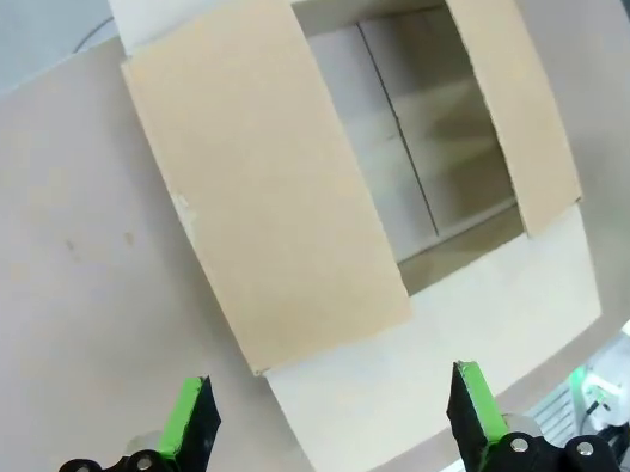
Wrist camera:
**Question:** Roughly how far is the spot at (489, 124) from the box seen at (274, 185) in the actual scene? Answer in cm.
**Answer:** approx 30.6 cm

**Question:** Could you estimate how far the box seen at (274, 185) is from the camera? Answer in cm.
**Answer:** That's 27.6 cm.

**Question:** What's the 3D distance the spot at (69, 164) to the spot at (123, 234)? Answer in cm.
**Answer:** I get 8.5 cm.

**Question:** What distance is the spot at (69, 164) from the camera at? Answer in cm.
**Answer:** It's roughly 35.4 cm from the lens.

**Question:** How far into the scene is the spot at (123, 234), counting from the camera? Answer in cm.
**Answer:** It's 37.1 cm away.

